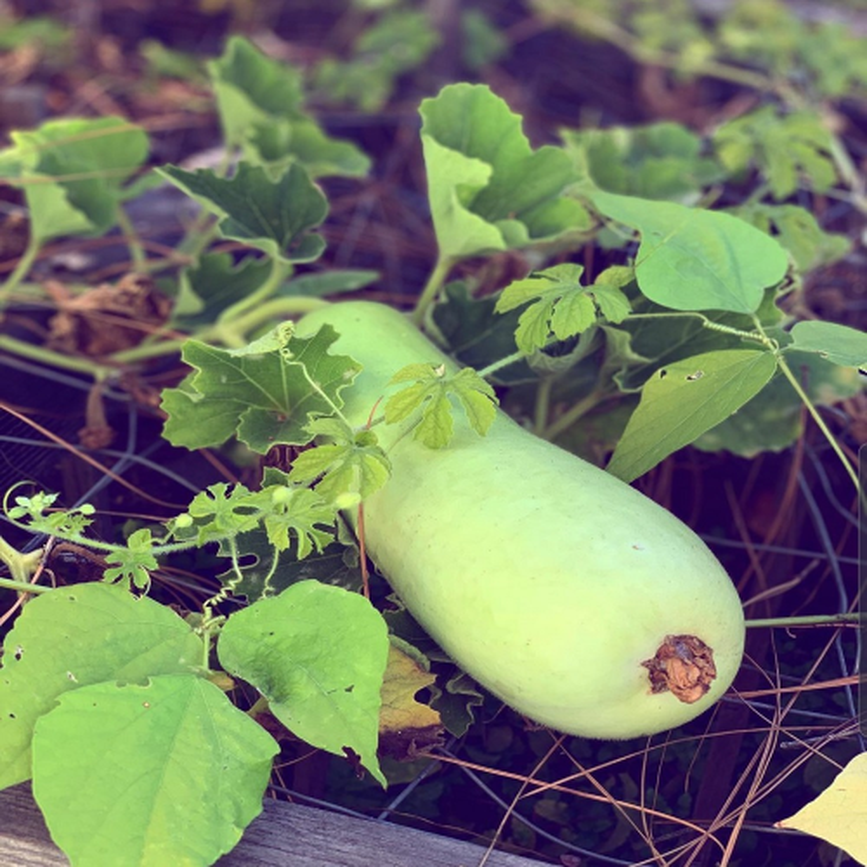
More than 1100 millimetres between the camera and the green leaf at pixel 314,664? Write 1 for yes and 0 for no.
0
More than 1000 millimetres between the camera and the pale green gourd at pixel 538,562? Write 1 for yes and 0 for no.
0
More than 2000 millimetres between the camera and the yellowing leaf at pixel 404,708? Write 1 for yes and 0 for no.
0
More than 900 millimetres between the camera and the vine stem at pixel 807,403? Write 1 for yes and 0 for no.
0
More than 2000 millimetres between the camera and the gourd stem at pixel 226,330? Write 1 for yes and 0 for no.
0
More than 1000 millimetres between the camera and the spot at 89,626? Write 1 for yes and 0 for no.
0
